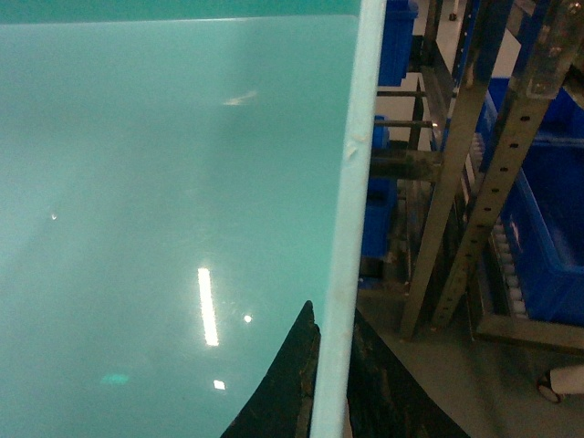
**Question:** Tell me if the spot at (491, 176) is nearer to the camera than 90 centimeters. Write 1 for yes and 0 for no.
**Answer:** 1

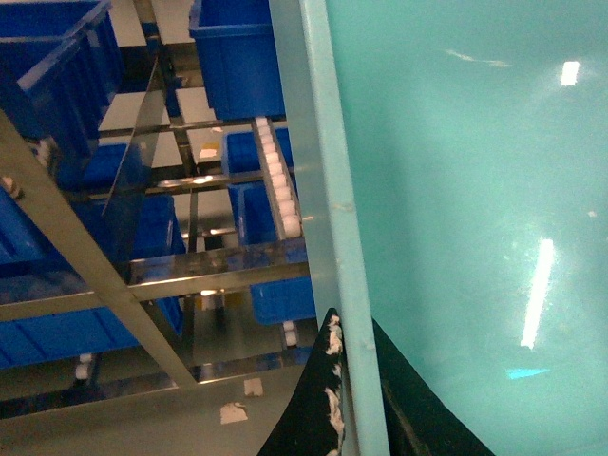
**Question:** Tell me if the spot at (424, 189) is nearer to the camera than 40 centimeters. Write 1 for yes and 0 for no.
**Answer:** 1

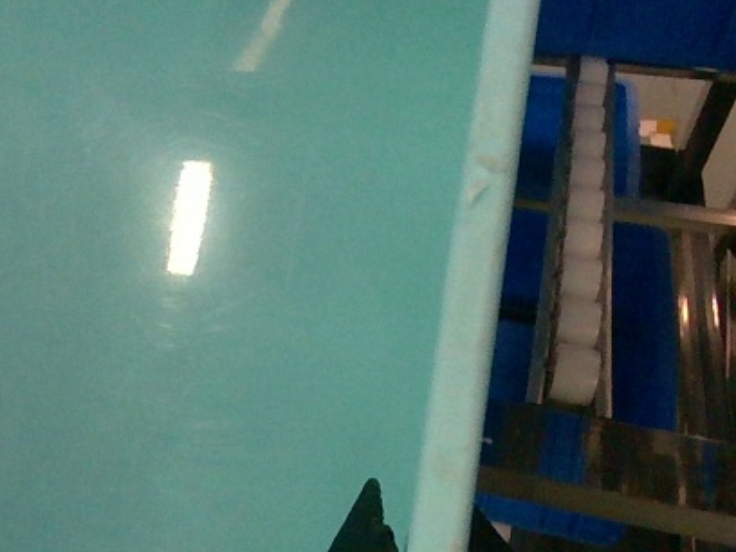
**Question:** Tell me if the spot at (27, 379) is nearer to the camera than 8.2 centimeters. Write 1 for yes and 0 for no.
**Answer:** 0

